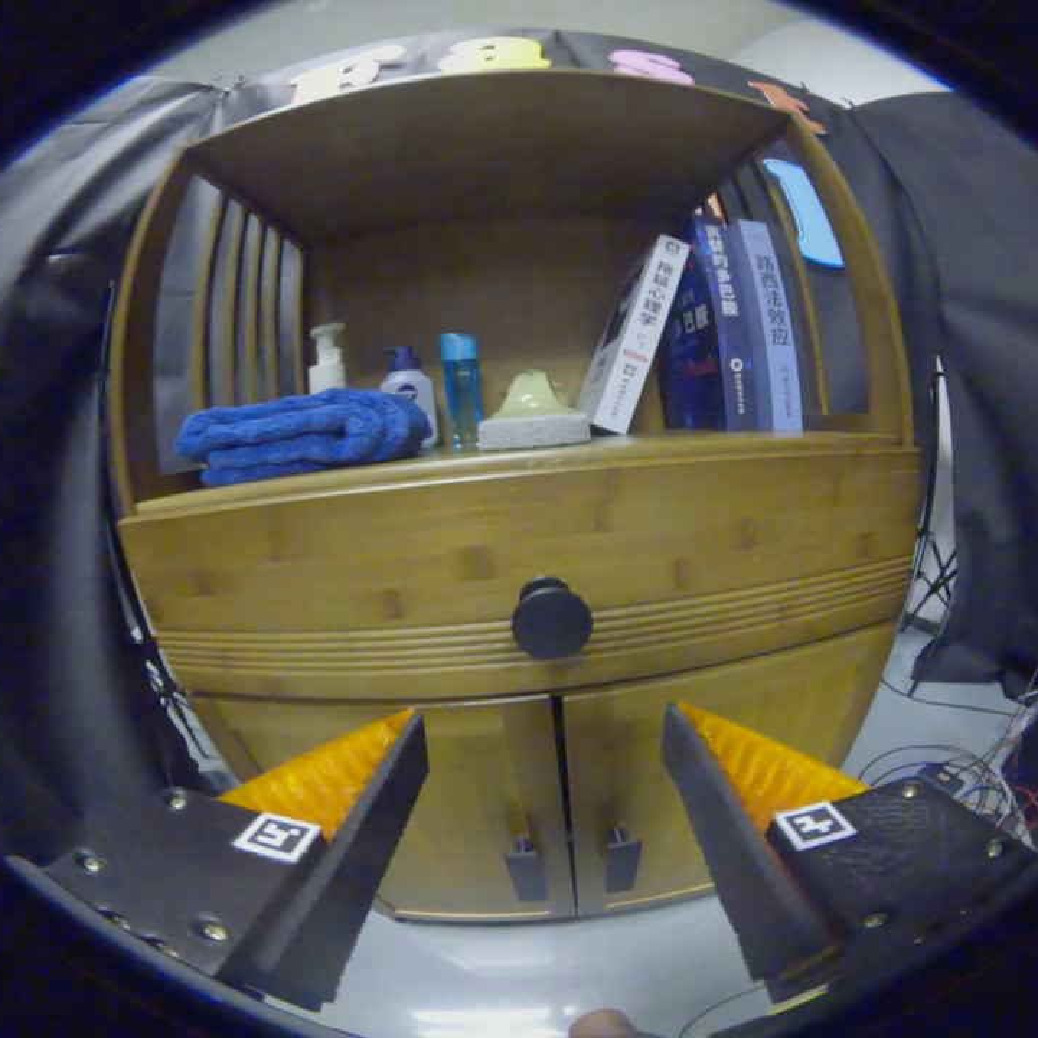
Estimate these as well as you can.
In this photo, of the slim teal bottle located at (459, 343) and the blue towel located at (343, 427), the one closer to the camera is the blue towel.
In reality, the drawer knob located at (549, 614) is 4 cm wide.
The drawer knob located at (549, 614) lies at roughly 21 cm from the camera.
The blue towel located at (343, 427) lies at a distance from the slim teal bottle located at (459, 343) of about 24 cm.
